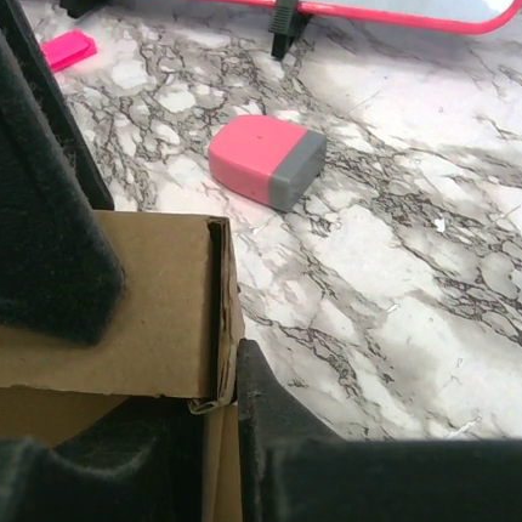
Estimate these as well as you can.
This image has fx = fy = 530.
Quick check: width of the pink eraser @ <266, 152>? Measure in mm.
Probably around 56 mm.
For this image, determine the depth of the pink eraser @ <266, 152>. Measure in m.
It's roughly 0.258 m from the lens.
